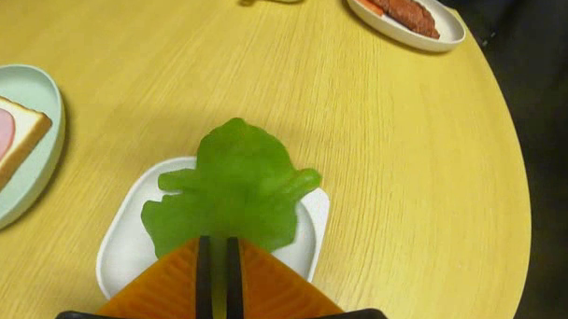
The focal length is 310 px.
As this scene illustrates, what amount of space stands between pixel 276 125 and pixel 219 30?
0.179 m

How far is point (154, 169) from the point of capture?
214 mm

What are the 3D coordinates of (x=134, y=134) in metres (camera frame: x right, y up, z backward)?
(-0.131, 0.023, -0.245)

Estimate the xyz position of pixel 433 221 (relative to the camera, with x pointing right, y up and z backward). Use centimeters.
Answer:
(13.2, -6.5, -24.2)

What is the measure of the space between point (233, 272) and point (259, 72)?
25.1 centimetres

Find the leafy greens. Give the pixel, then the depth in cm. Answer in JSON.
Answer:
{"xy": [234, 190], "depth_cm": 18.1}

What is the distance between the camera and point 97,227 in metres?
0.192

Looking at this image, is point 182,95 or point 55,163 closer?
point 55,163

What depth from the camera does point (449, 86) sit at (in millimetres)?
348

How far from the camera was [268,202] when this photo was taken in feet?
0.605

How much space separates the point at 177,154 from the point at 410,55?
329 millimetres

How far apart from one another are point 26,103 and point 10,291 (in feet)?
0.677

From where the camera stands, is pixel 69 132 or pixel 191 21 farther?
pixel 191 21

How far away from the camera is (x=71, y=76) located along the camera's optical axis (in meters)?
0.268

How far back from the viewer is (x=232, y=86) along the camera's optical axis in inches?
11.64

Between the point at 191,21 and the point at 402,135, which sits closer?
the point at 402,135

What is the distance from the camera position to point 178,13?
35.5 centimetres

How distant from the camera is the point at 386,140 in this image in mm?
285
